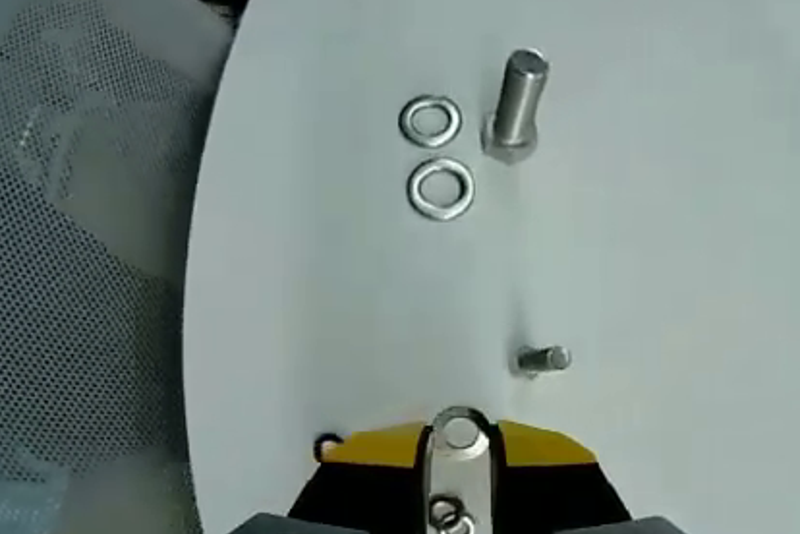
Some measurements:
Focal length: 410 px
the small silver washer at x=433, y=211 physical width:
0.03 m
